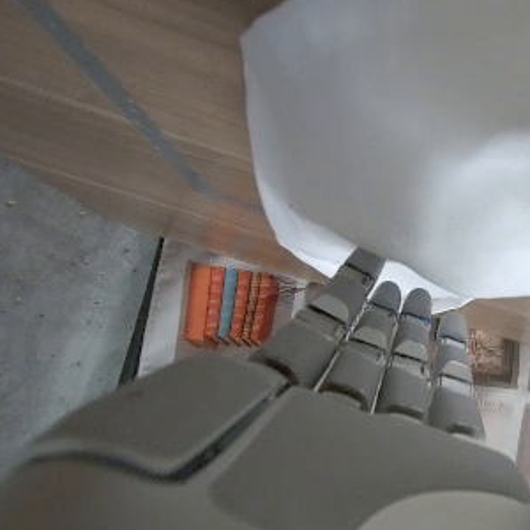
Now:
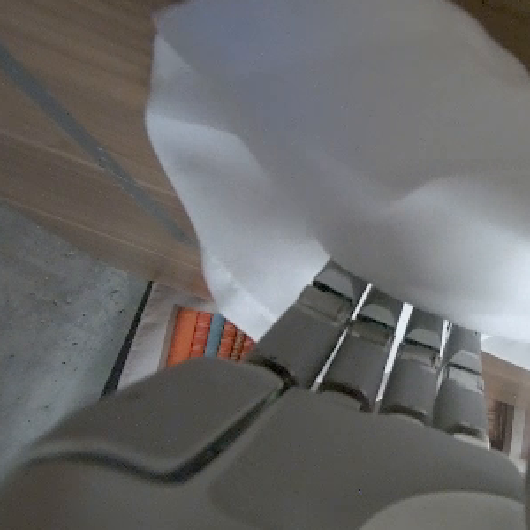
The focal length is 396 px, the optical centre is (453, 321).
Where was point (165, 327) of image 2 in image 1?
[181, 283]
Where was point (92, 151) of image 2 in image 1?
[122, 103]
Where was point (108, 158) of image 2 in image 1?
[137, 109]
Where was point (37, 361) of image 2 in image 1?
[65, 320]
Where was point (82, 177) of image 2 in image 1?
[106, 131]
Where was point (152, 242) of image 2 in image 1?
[170, 196]
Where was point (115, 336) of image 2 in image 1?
[132, 294]
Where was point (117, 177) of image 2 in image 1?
[144, 129]
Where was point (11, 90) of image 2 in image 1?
[46, 45]
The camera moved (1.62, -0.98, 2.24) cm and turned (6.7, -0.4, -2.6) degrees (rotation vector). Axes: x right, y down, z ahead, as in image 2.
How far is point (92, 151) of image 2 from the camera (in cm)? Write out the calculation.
Match in image 1: (122, 103)
Lens distortion: small, but non-square pixels can throw off triangulation
Depth by eye: about 22.4 cm
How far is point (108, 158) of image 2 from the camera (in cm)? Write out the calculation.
Match in image 1: (137, 109)
Lens distortion: small, but non-square pixels can throw off triangulation
Depth by eye: about 22.6 cm
